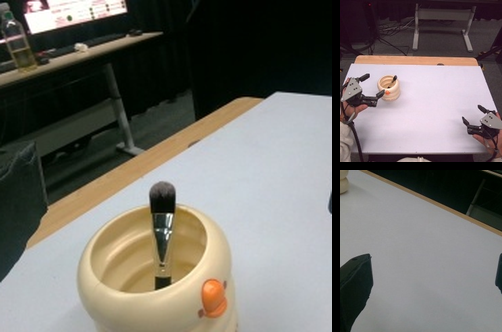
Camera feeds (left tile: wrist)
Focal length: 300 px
the orange knob at pixel (212, 298) depth estimate: 16.4 centimeters
the bottle at pixel (18, 43) camera range: 117.0 centimeters
measured distance the bottle at pixel (18, 43) to the orange knob at pixel (212, 298): 129.7 centimeters
depth to pixel (199, 129): 62.7 centimeters
pixel (199, 129)–pixel (181, 112) distance: 198.8 centimeters
pixel (25, 76) distance to camera: 105.9 centimeters
camera depth of pixel (11, 75): 116.3 centimeters
estimated 3D distance, pixel (25, 76) to pixel (124, 229): 101.3 centimeters
